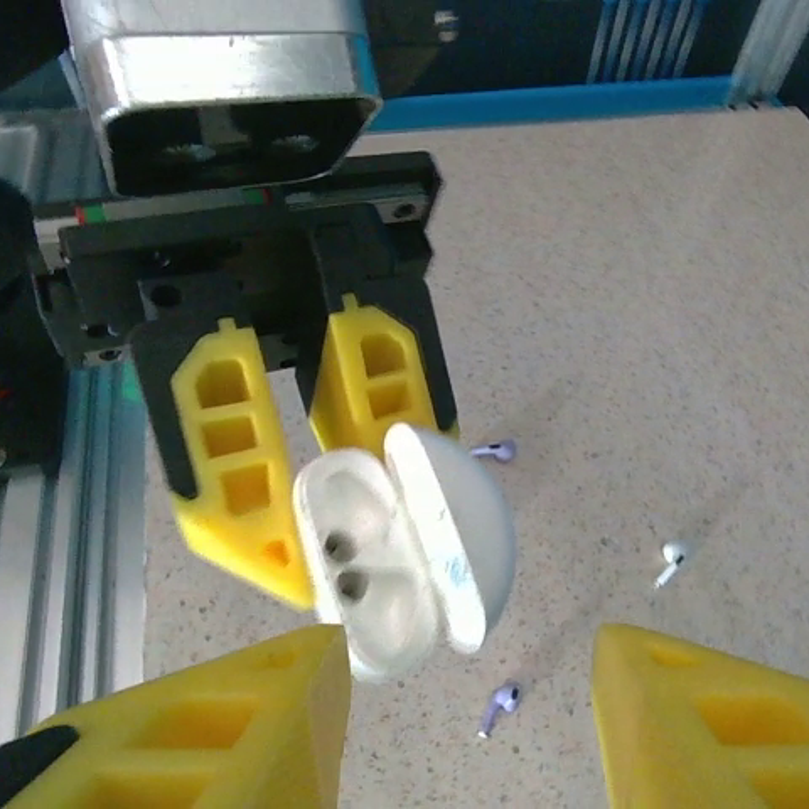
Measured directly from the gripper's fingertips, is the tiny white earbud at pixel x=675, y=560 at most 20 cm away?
No
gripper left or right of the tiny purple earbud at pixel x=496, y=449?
Left
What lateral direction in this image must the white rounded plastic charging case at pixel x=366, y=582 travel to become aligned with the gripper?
Right
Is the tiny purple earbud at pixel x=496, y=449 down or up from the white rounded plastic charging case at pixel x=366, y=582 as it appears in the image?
Up
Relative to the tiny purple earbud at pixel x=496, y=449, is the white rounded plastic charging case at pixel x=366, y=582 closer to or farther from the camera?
Closer
